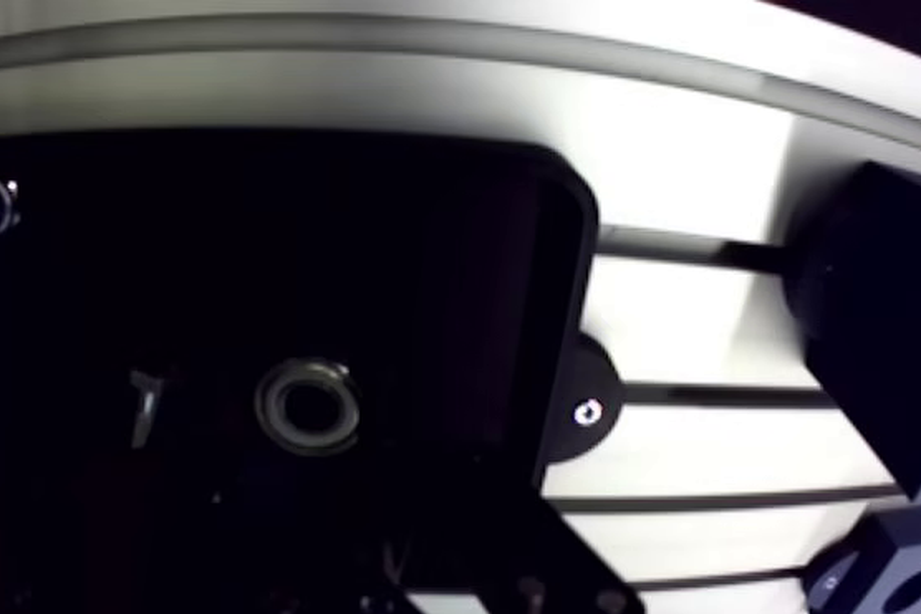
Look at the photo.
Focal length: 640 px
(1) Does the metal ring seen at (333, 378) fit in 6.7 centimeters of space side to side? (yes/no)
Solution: Yes
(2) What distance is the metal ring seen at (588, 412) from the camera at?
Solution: 18.4 centimeters
